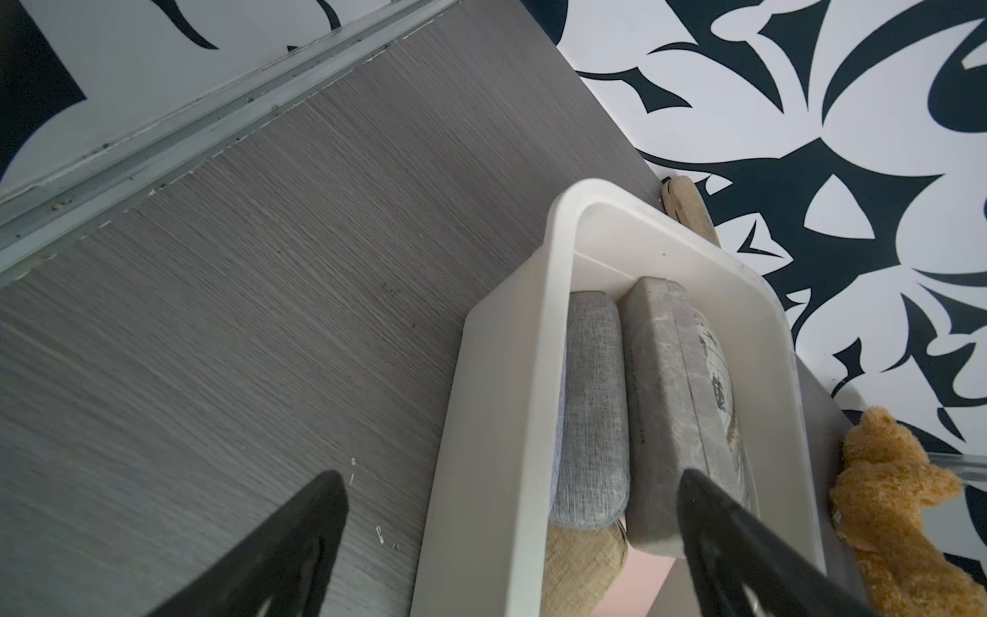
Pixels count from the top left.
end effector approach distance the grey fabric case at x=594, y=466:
0.072 m.
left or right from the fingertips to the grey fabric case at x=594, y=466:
Right.
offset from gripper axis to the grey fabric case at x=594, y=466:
Right 0.052 m; down 0.081 m.
